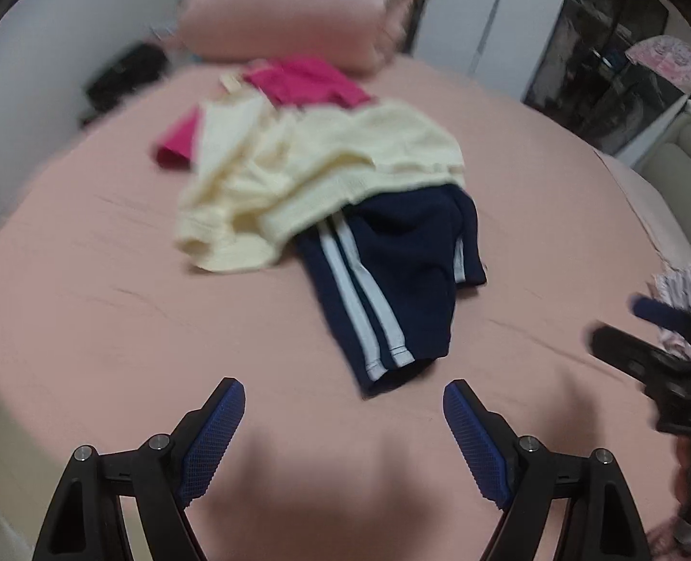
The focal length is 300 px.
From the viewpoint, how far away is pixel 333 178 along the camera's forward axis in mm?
271

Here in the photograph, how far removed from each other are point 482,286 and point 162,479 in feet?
1.011

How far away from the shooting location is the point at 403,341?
217mm

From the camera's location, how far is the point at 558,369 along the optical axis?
246 millimetres

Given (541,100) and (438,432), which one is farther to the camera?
(541,100)

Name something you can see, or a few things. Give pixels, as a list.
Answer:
- pink bed [83, 309]

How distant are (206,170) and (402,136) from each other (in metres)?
0.238

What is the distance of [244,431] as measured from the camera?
0.592 ft

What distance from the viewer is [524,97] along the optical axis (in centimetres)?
145.1

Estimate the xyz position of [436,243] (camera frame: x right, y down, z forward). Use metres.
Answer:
(0.080, -0.033, 0.249)

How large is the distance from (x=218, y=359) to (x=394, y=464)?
0.508 ft

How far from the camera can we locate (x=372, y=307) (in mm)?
234

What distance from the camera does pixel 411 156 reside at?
1.109 ft

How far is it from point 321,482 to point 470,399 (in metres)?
0.136

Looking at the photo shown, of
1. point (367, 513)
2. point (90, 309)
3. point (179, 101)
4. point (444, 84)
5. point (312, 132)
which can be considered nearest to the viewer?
point (367, 513)

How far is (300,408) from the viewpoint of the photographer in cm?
19.7

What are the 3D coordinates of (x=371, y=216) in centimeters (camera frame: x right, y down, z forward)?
(2.3, -5.8, 26.3)
